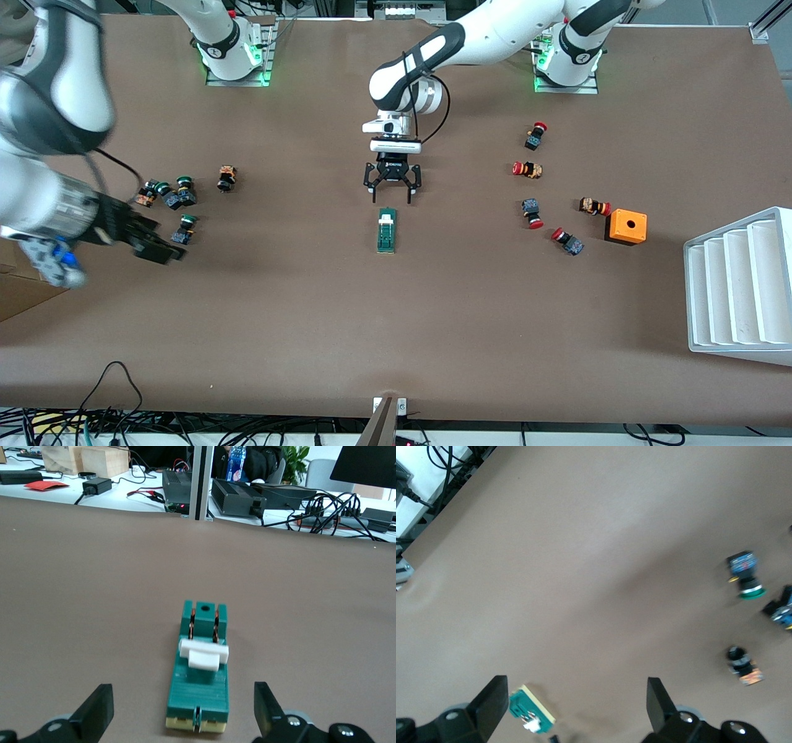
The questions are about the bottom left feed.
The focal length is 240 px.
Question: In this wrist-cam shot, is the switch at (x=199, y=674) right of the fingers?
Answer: Yes.

